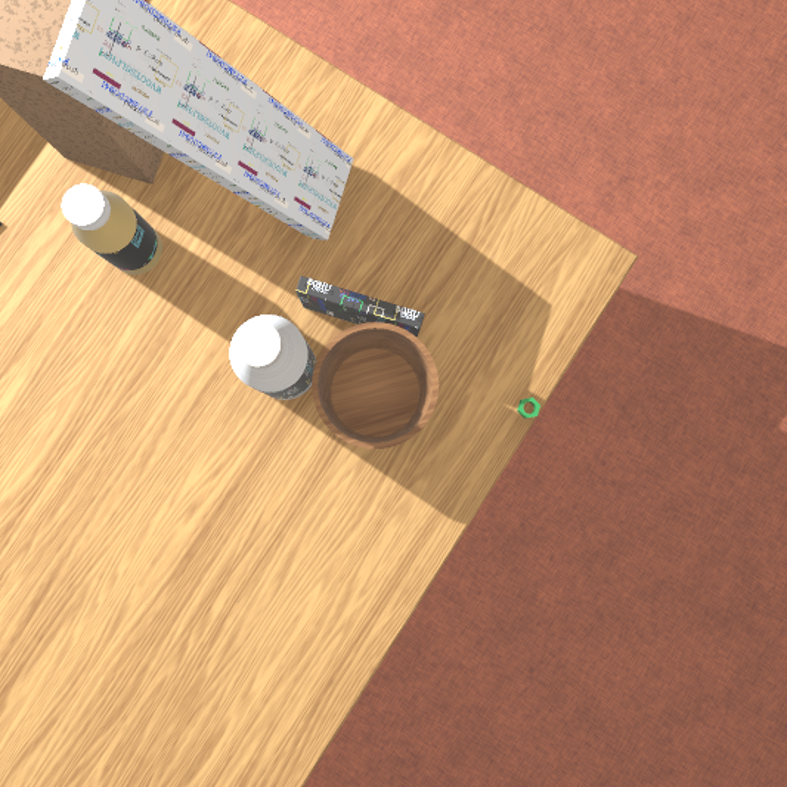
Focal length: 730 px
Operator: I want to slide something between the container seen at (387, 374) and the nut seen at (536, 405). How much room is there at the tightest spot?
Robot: 77 millimetres
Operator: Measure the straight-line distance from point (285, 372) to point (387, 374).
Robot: 133 millimetres
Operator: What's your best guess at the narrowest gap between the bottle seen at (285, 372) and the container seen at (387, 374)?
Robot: 5 millimetres
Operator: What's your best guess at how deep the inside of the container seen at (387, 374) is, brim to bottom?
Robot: 74 millimetres
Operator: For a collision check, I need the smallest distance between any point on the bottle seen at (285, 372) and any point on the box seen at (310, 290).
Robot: 26 millimetres
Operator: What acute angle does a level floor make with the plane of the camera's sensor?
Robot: 4 degrees
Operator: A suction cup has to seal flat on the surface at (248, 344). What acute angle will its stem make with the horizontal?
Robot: 90 degrees
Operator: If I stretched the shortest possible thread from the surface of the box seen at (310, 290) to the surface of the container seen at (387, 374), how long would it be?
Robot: 4 millimetres
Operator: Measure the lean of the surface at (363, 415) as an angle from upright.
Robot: 90 degrees
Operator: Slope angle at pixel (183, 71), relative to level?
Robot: 50 degrees
